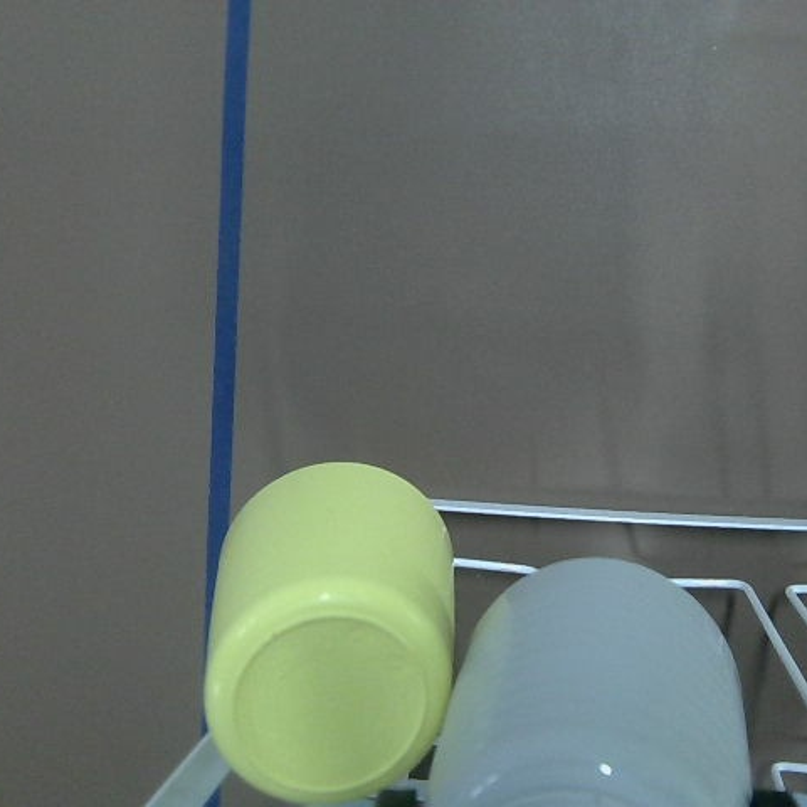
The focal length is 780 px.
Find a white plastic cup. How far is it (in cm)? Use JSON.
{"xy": [599, 696], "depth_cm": 15.6}
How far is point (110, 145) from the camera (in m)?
0.341
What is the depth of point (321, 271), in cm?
33.9
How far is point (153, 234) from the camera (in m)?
0.342
